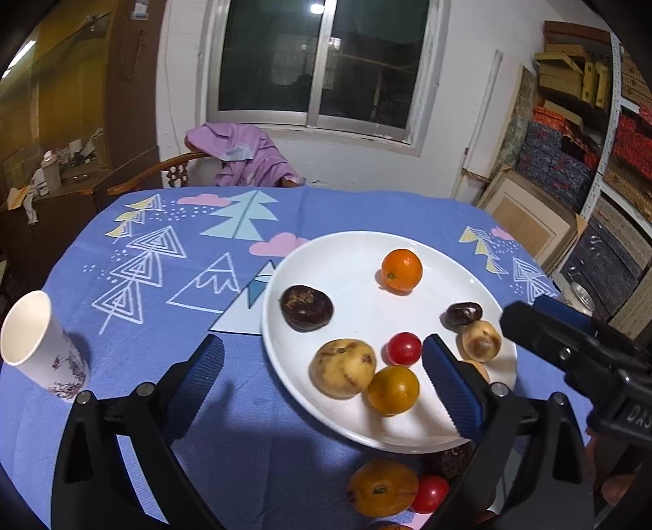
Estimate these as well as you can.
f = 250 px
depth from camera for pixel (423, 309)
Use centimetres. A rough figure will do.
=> Close to 26 cm.
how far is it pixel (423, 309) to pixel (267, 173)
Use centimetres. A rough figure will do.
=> Around 73 cm.
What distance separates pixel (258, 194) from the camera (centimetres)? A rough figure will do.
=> I'd say 41 cm.
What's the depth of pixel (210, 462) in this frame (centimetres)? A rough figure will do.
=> 12 cm, roughly.
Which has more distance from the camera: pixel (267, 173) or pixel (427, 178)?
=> The more distant is pixel (427, 178).
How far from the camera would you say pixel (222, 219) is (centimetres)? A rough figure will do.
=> It's 34 cm away.
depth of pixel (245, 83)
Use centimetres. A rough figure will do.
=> Pixel (245, 83) sits about 100 cm away.
